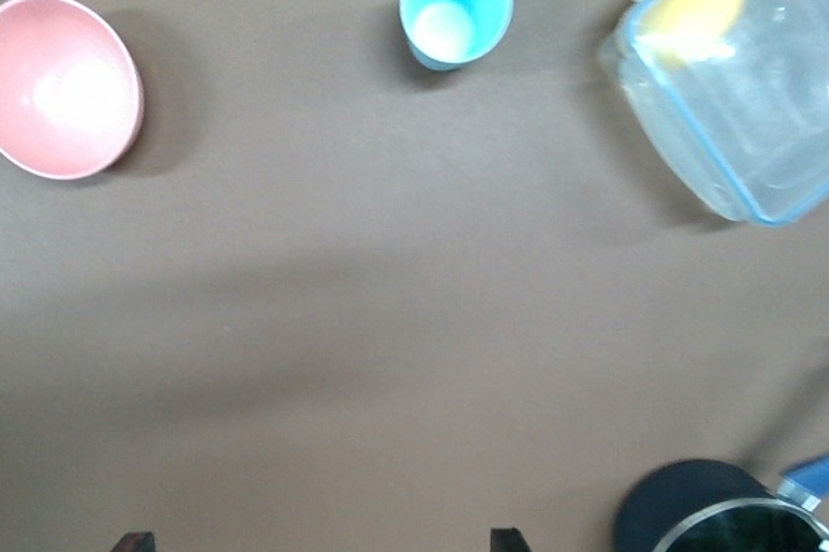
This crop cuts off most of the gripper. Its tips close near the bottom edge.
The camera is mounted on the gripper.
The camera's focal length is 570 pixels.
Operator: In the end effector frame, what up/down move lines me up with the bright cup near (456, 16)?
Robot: Up by 280 millimeters
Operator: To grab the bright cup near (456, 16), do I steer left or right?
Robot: Right
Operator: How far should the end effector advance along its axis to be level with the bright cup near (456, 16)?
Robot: About 330 millimeters
